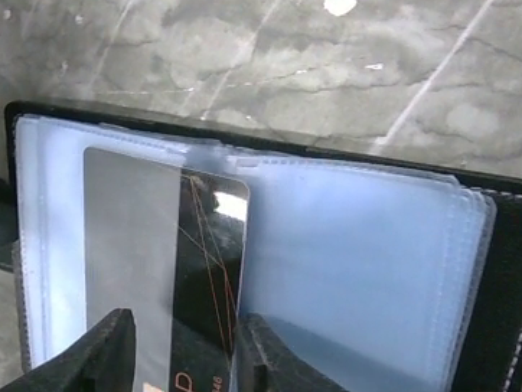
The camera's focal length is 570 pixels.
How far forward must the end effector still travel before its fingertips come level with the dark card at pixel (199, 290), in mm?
8 mm
